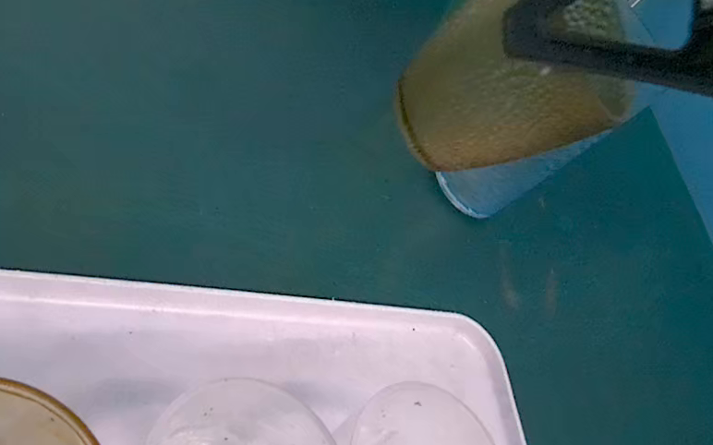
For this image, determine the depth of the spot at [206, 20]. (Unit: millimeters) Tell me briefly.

Maybe 437 mm.

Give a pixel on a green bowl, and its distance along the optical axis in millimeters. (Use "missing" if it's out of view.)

missing

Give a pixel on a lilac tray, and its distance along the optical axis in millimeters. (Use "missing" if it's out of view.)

[168, 331], 303 mm

